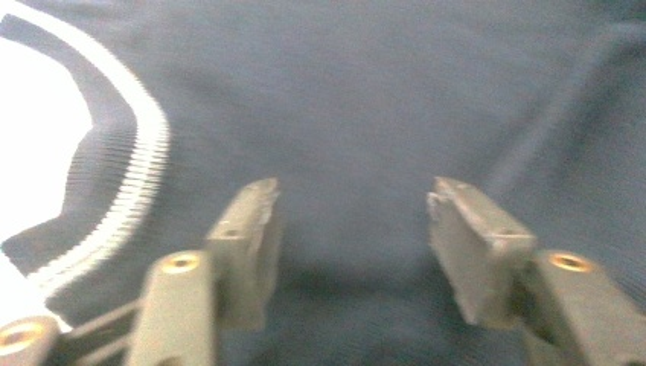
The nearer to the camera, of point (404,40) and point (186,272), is point (186,272).
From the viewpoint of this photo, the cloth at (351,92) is 18 cm away.
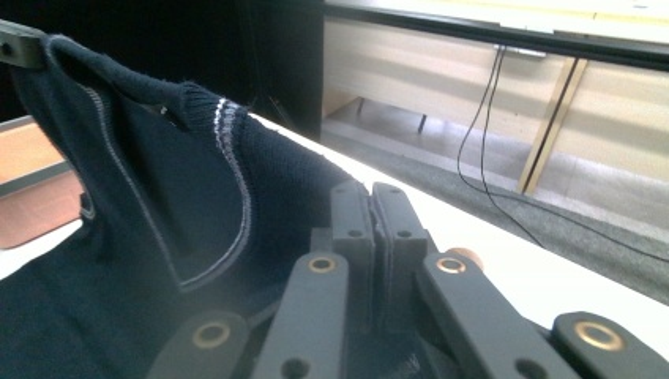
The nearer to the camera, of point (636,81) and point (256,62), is point (636,81).
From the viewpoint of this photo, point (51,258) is 41 cm away.
